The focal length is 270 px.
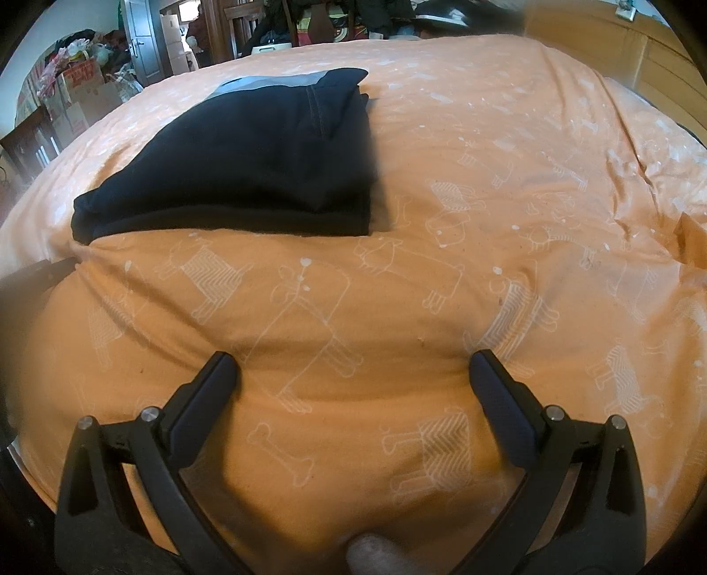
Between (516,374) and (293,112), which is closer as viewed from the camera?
(516,374)

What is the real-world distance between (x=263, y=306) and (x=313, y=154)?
0.424 feet

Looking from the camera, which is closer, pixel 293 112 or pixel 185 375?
pixel 185 375

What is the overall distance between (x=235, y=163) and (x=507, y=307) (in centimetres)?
19.6

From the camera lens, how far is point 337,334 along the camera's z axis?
117 millimetres

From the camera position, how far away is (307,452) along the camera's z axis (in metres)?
0.09

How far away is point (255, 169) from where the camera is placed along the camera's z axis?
0.561 ft

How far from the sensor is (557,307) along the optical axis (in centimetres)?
12.3

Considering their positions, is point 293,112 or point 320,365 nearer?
point 320,365

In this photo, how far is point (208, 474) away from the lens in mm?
86

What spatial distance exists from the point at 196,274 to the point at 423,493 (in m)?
0.15

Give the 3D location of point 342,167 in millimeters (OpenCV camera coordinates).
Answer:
(-7, -86, 177)

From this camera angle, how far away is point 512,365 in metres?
0.11

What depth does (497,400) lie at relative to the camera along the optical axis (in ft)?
0.29

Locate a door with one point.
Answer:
(141,44)

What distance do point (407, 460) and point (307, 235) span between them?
0.415 feet

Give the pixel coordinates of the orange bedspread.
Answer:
(486, 199)

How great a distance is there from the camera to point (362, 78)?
28.9 cm

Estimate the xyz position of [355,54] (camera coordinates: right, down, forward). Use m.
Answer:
(0.008, -0.605, 0.508)
